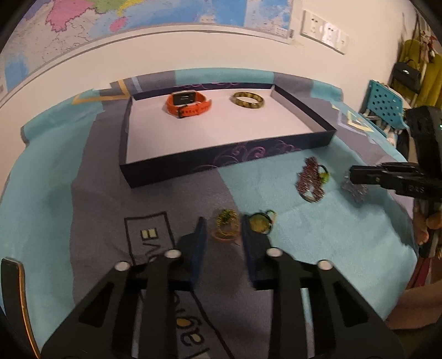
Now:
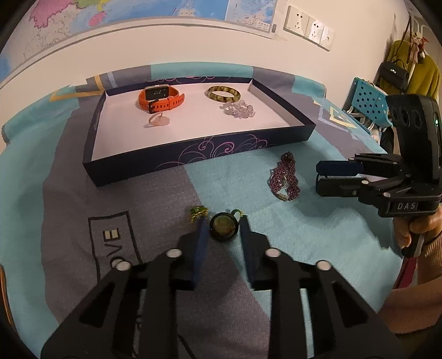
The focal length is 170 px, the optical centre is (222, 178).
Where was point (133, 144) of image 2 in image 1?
[166, 147]
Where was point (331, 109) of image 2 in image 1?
[349, 113]
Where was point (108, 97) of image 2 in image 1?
[135, 101]
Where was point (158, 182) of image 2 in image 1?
[194, 184]
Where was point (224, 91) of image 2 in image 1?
[248, 97]
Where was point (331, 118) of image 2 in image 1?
[350, 122]
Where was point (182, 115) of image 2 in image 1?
[211, 120]
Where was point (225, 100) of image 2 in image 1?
[250, 106]
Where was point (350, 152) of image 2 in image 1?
[369, 156]
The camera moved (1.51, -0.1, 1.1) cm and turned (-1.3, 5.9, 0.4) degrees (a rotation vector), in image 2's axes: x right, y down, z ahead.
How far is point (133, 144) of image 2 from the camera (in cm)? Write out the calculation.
Match in image 1: (166, 147)
Lens distortion: too large to triangulate
Depth by eye ≈ 17.4 cm
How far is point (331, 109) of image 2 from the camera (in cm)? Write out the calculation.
Match in image 1: (349, 113)
Lens distortion: too large to triangulate
Depth by eye ≈ 40.3 cm
